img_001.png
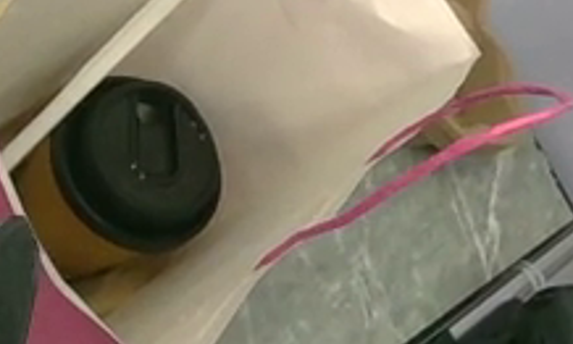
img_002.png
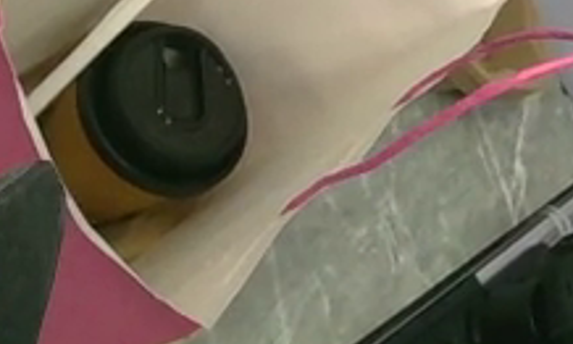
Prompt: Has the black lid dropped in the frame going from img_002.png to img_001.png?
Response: Yes

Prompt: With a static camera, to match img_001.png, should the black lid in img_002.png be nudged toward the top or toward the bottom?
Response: Toward the bottom

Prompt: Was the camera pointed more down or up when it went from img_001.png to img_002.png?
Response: Down

